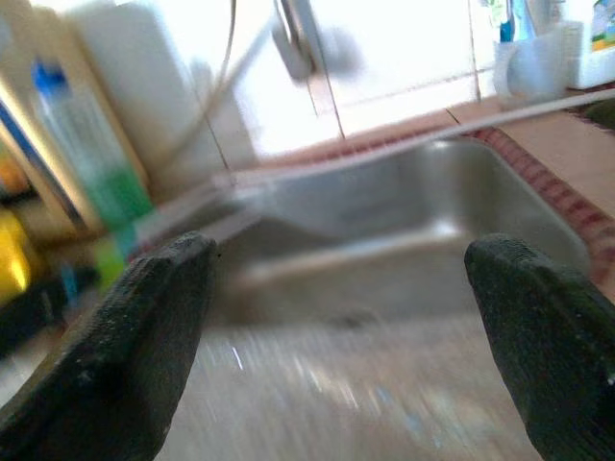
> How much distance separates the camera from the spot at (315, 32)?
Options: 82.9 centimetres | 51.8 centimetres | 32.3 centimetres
51.8 centimetres
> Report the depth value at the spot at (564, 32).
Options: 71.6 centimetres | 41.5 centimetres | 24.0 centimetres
41.5 centimetres
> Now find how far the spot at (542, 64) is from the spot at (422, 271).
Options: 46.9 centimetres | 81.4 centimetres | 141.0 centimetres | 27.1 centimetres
27.1 centimetres
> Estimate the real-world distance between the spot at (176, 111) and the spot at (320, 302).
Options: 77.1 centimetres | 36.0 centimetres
36.0 centimetres
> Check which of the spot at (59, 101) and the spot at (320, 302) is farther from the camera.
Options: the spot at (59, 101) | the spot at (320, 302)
the spot at (320, 302)
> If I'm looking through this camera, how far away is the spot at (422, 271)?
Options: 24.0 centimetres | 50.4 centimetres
50.4 centimetres
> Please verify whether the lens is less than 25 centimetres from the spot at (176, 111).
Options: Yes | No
No
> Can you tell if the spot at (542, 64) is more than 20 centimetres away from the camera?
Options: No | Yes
Yes
